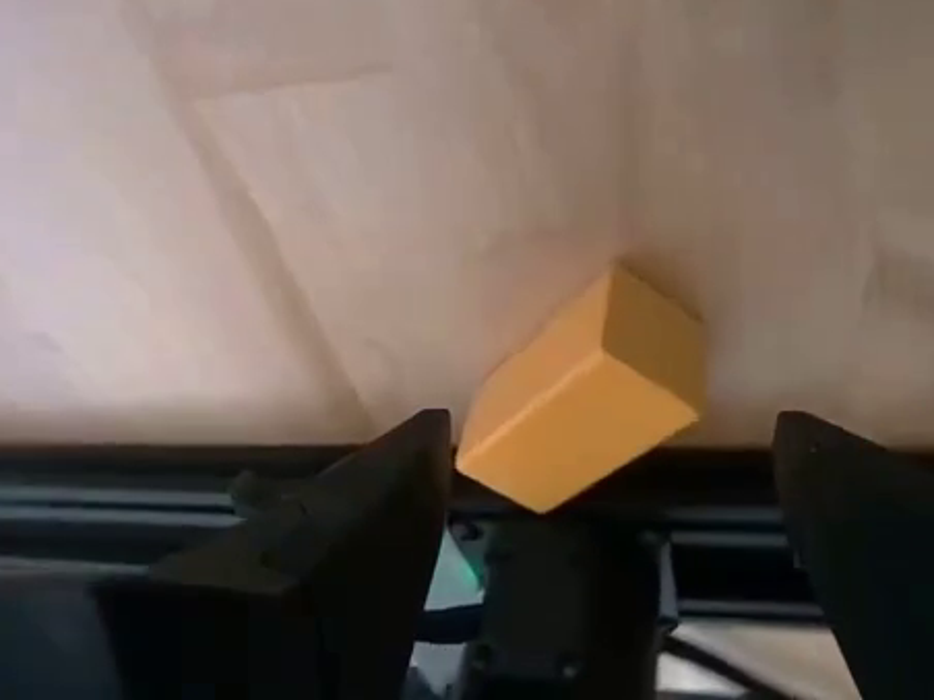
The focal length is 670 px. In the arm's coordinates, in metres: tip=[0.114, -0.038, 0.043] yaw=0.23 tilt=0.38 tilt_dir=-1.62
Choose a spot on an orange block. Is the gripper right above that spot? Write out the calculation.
Orange block: pixel (581, 391)
Going straight down, the gripper lands at: (623, 264)
Error right in the picture ≈ -0.006 m
Error up in the picture ≈ -0.018 m
Picture right, in the arm's axes = (cos(yaw), sin(yaw)) = (cos(0.23), sin(0.23)) = (0.974, 0.228)
Picture up, in the arm's axes = (-sin(yaw), cos(yaw)) = (-0.228, 0.974)
Move = error right × picture right + error up × picture up = -0.006 × (0.974, 0.228) + (-0.018) × (-0.228, 0.974) = (-0.002, -0.019) m
Goal = tip + move = (0.114, -0.038) + (-0.002, -0.019) = (0.112, -0.057) m
Length of the move = √((-0.002)² + (-0.019)²) = 0.019 m
Lined up (within 0.02 m)? 0.019 < 0.02, so yes
